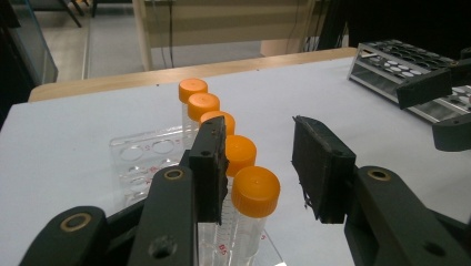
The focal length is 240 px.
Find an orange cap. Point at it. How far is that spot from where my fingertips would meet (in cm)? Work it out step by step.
Where the fingertips would meet: pixel (256, 137), depth: about 11.2 cm
Orange cap: pixel (256, 186), depth: about 10.2 cm
Forward = object depth - fingertip depth = 10.2 - 11.2 = -1.0 cm
Right of the fingertips: about -0.1 cm
Down from the fingertips: about 2.1 cm
Distance = sqrt(forward^2 + right^2 + down^2) = sqrt((-1.0)^2 + (-0.1)^2 + 2.1^2) = 2.3 cm
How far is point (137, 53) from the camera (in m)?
2.278
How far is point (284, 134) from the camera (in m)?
0.331
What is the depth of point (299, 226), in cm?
22.2
